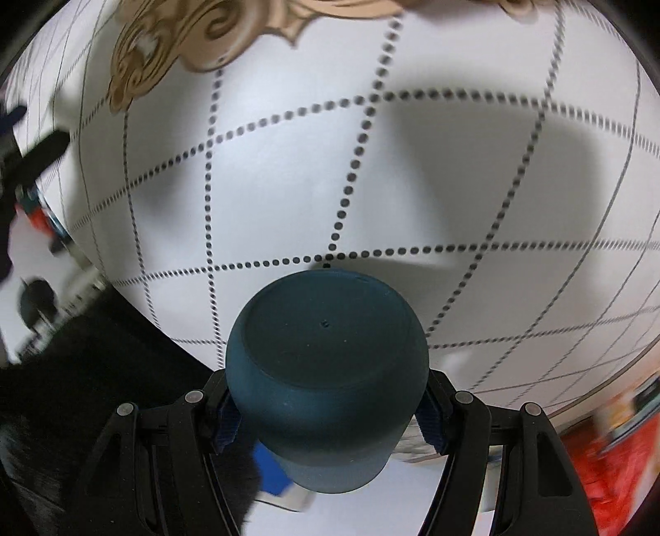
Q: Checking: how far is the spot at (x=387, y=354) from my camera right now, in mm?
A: Roughly 67 mm
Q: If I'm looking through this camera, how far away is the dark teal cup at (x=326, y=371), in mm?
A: Roughly 64 mm
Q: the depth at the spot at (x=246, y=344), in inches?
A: Roughly 2.8 in
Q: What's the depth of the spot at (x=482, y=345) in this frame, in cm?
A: Roughly 10.5 cm
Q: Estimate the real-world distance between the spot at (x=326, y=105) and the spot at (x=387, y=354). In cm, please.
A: Roughly 7.5 cm
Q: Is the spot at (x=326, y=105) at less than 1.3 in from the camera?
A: No
